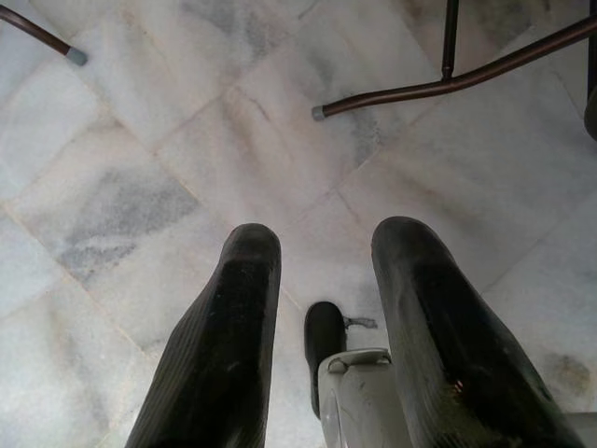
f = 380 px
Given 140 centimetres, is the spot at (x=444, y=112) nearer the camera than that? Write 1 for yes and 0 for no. 1
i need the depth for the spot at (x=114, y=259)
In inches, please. 25.8 inches
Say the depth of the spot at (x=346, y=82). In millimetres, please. 718 millimetres
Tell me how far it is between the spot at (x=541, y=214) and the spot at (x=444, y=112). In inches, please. 10.3 inches
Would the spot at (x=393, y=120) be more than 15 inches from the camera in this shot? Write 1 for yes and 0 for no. 1
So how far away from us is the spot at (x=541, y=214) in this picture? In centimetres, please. 69.9 centimetres
